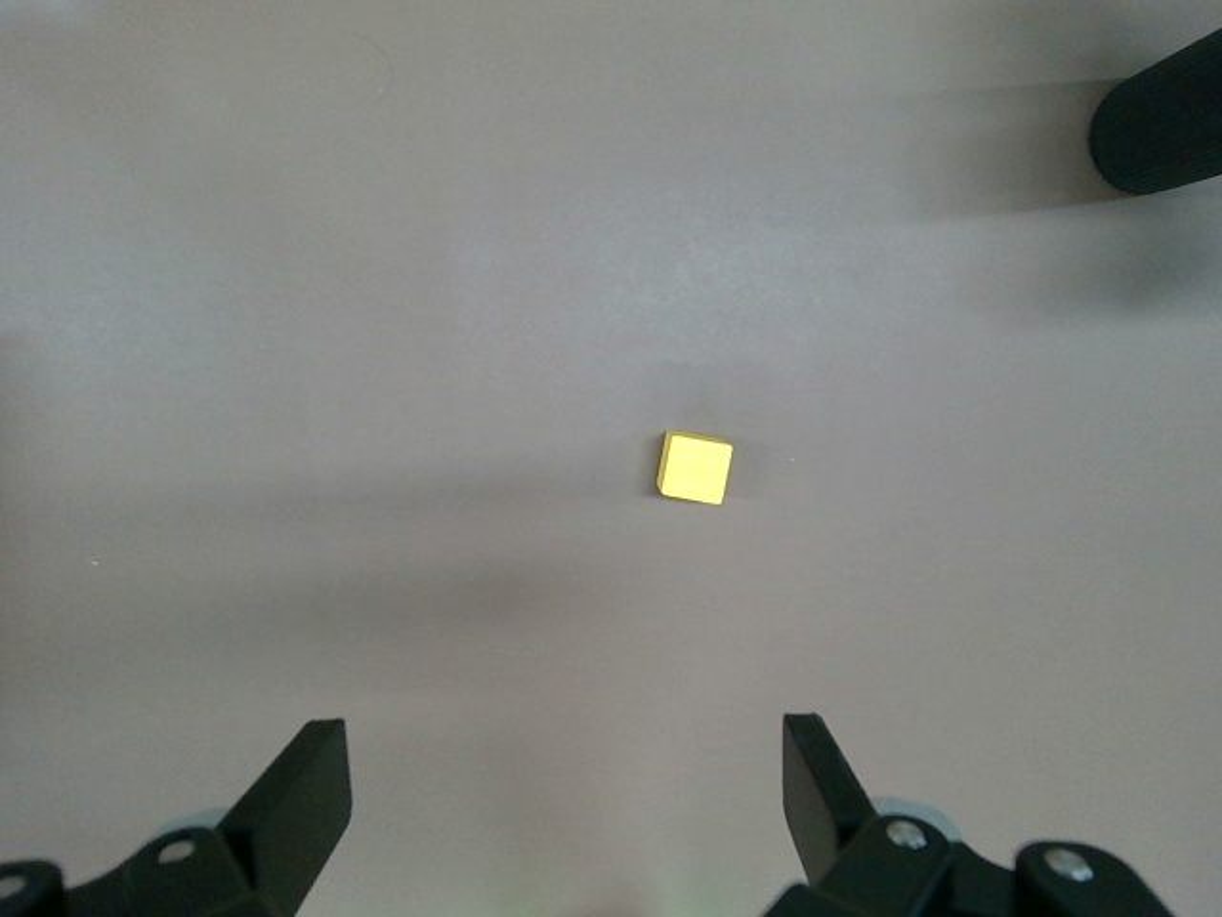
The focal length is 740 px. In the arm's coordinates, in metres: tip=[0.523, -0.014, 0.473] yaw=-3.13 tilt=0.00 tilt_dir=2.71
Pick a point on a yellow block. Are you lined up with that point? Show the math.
Yellow block: at (694, 472)
Where the gripper would land: (597, 465)
Error right in the picture: about 0.079 m
Error up in the picture: about -0.002 m
Picture right, in the arm's axes = (cos(yaw), sin(yaw)) = (cos(-3.13), sin(-3.13)) = (-1.000, -0.012)
Picture up, in the arm's axes = (-sin(yaw), cos(yaw)) = (0.012, -1.000)
Move = error right * picture right + error up * picture up = 0.079 * (-1.000, -0.012) + (-0.002) * (0.012, -1.000) = (-0.079, 0.001) m
Target = tip + move = (0.523, -0.014) + (-0.079, 0.001) = (0.444, -0.013) m
Distance to move = sqrt((-0.079)^2 + 0.001^2) = 0.079 m
Lined up (within 0.02 m)? 0.079 >= 0.02, so no
